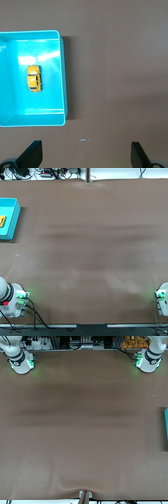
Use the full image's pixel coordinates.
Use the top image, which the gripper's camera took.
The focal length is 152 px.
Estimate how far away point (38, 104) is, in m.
0.626
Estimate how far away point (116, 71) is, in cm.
60.0
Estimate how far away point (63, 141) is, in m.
0.658
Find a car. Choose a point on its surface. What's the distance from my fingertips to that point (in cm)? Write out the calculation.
Where the fingertips would meet: at (87, 150), depth ≈ 16.4 cm
Car: at (34, 78), depth ≈ 56.6 cm
Ahead = object depth - fingertip depth = 56.6 - 16.4 = 40.2 cm
Right of the fingertips ≈ -22.2 cm
Down from the fingertips ≈ -11.6 cm
Straight-line distance = √(ahead² + right² + down²) = √(40.2² + (-22.2)² + (-11.6)²) = 47.4 cm
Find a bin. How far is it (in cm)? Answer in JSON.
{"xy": [21, 33], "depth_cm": 48.4}
